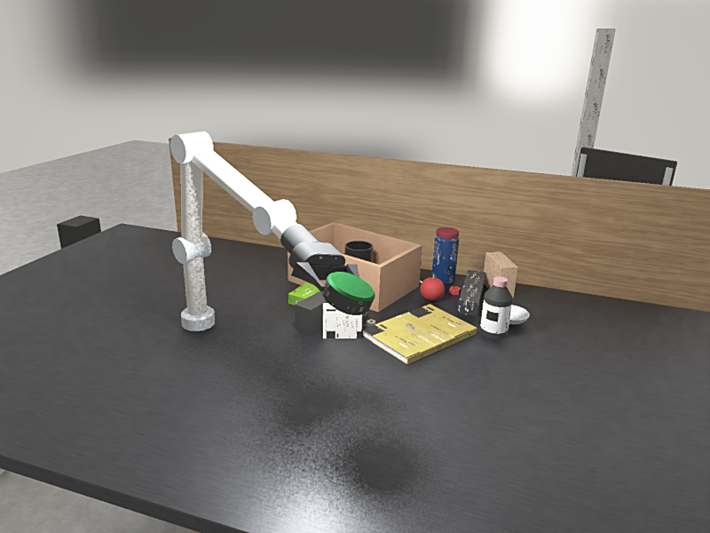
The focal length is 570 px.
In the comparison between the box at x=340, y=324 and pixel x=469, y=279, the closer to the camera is the box at x=340, y=324.
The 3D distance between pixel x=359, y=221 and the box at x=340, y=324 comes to 0.83 metres.
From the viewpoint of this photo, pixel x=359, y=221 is 2.05 metres away.
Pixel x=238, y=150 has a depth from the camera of 2.11 metres.
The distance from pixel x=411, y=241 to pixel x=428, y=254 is 0.08 metres.
